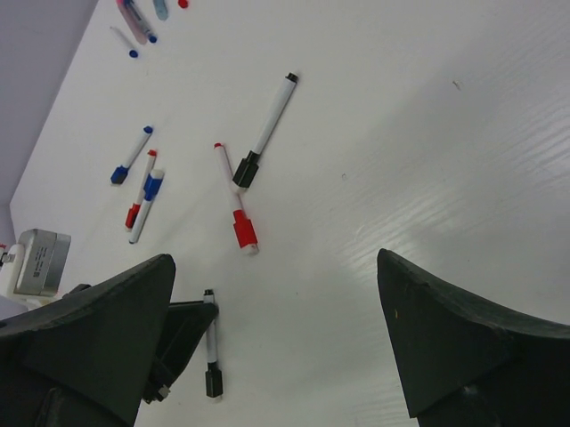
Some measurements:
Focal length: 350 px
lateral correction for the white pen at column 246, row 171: Left
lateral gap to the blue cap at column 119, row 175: Left by 21 cm
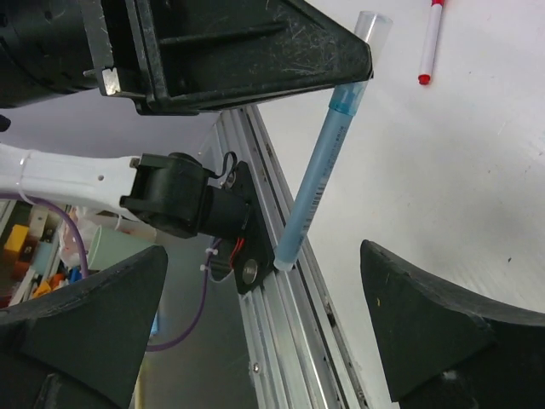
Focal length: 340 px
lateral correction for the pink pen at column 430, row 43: Right
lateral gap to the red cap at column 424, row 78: Right by 13 cm
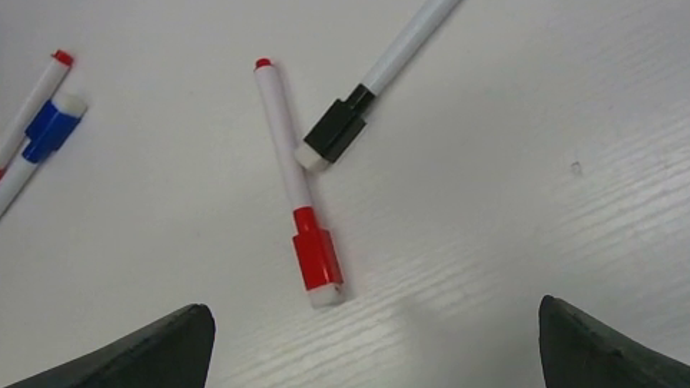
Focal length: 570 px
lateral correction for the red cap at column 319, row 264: Left
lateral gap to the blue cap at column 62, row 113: Left by 16 cm
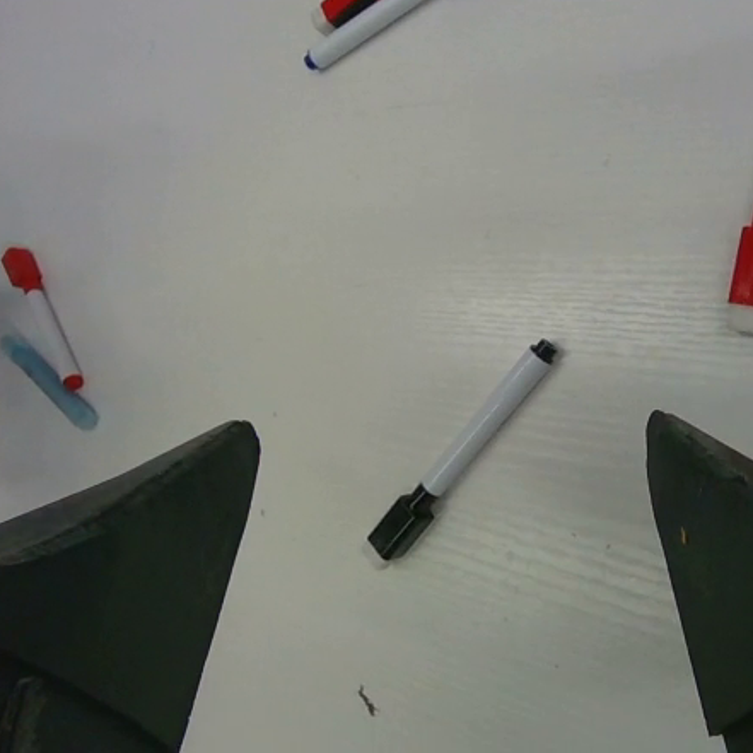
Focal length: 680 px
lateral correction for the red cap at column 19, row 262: Left
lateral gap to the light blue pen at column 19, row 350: Left by 27 cm
